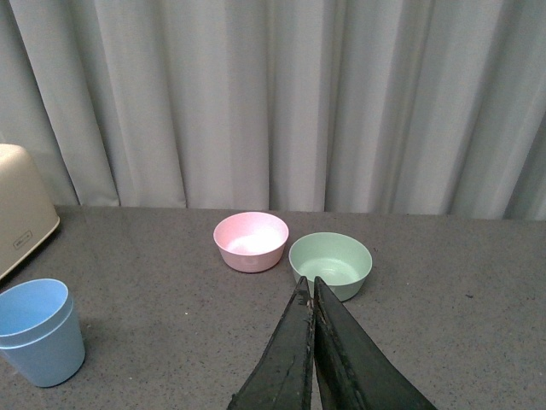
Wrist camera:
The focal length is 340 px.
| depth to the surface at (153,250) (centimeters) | 58.3 |
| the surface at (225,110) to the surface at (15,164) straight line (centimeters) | 34.0 |
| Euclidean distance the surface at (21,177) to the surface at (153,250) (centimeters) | 23.3 |
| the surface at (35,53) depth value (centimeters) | 53.5 |
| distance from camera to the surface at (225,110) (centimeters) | 58.9 |
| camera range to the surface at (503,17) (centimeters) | 51.1 |
